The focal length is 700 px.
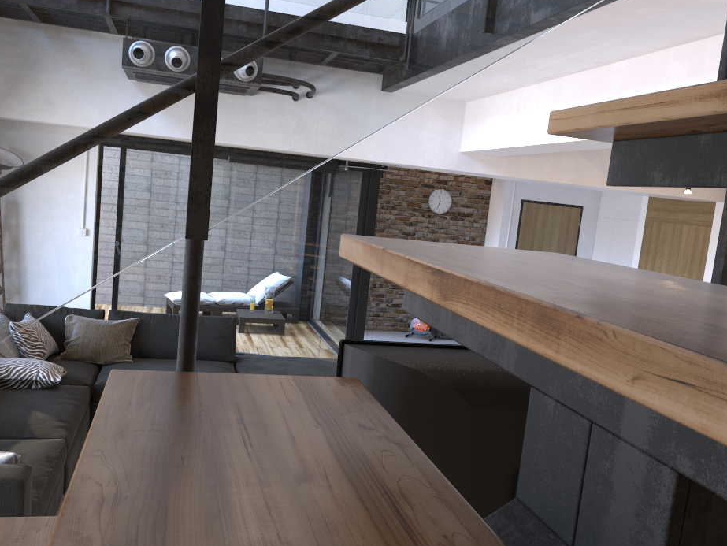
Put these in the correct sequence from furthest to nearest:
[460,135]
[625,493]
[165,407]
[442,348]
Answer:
[460,135] > [442,348] > [165,407] > [625,493]

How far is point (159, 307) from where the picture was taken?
7069 millimetres

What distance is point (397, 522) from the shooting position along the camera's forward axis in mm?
507

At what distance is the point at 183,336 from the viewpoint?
0.94 m

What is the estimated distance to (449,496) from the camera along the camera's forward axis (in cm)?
56

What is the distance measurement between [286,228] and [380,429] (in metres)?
6.30

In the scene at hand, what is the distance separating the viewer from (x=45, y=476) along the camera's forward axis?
10.1 ft

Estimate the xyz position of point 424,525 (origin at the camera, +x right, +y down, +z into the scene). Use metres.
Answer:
(0.04, 0.19, 0.51)

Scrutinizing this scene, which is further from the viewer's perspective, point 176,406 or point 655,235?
point 655,235

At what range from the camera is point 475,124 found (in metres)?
6.18

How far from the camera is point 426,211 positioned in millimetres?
10256

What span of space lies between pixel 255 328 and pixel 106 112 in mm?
6302

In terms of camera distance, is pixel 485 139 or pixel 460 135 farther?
pixel 460 135

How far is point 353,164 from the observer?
677 cm

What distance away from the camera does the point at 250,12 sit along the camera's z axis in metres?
0.87

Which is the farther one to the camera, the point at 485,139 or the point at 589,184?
the point at 589,184

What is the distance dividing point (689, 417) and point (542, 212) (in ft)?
33.7

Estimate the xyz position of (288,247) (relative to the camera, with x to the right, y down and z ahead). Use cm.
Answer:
(-75, -25, 696)

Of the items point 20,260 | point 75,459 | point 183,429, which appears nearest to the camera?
point 183,429

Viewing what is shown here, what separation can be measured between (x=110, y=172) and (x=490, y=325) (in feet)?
1.92

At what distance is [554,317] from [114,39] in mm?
682

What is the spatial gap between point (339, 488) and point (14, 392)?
161 inches

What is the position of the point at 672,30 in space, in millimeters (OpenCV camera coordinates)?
(1495, -1174, 3424)
